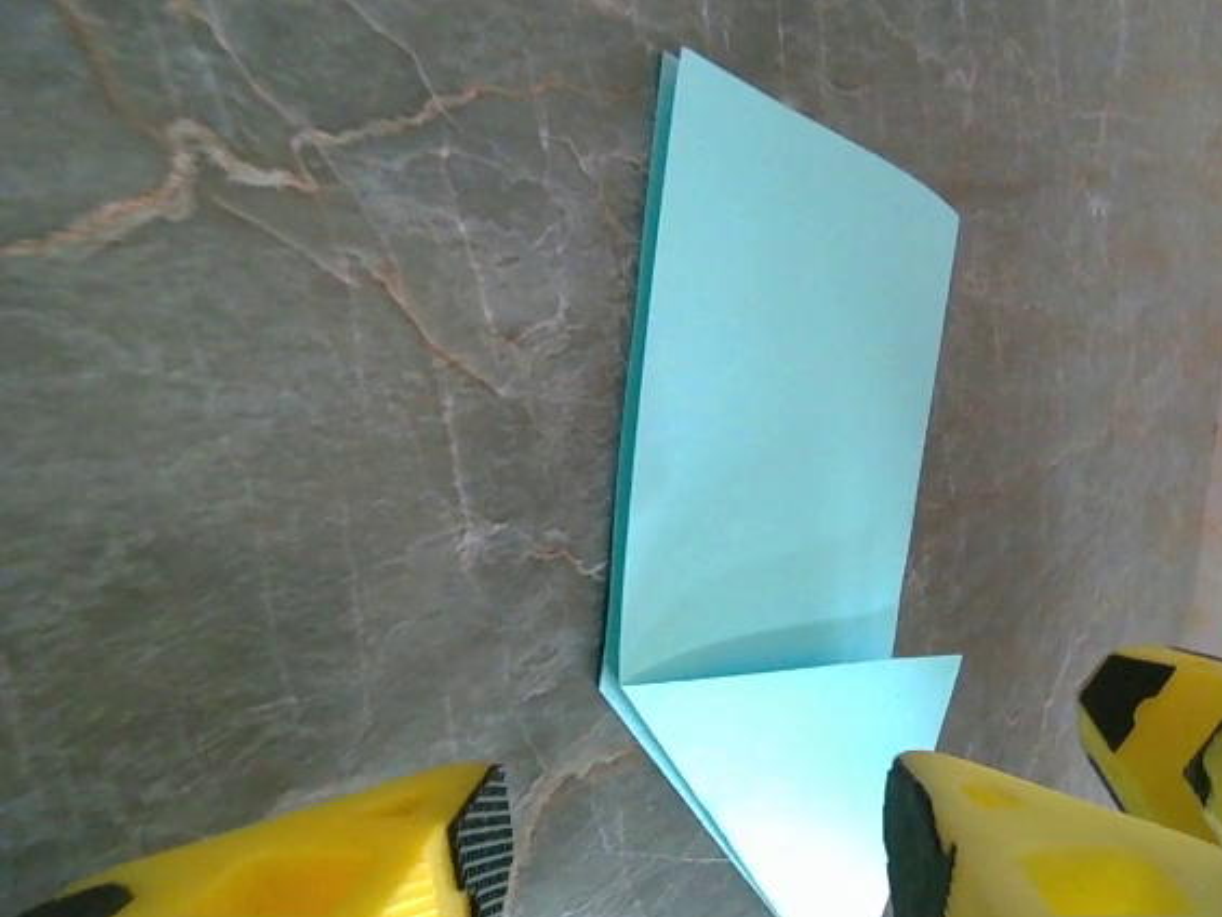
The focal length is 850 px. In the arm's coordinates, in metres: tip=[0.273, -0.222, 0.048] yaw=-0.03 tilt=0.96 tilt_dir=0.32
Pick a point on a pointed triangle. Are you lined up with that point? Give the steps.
Pointed triangle: at (833, 794)
Going straight down, the gripper lands at: (480, 715)
Error right in the picture ~ 0.089 m
Error up in the picture ~ -0.050 m
Picture right, in the arm's axes = (cos(yaw), sin(yaw)) = (cos(-0.03), sin(-0.03)) = (1.000, -0.030)
Picture up, in the arm's axes = (-sin(yaw), cos(yaw)) = (0.030, 1.000)
Move = error right * picture right + error up * picture up = 0.089 * (1.000, -0.030) + (-0.050) * (0.030, 1.000) = (0.087, -0.053) m
Goal = tip + move = (0.273, -0.222) + (0.087, -0.053) = (0.360, -0.275) m
Length of the move = sqrt(0.087**2 + (-0.053)**2) = 0.102 m
Lined up (within 0.02 m)? 0.102 >= 0.02, so no
